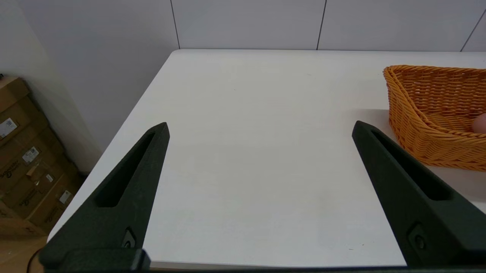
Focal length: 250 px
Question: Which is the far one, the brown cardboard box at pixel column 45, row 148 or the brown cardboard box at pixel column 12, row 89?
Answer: the brown cardboard box at pixel column 45, row 148

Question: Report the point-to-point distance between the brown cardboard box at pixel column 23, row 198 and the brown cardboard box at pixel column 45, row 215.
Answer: about 5.6 in

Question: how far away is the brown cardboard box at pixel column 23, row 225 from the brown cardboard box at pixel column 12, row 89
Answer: about 21.1 in

